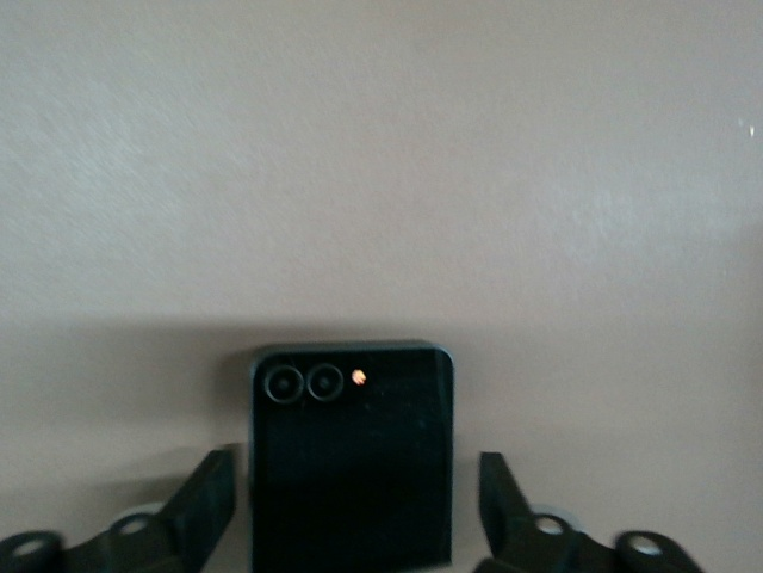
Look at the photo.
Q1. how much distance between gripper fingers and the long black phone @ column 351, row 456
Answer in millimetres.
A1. 28 mm.

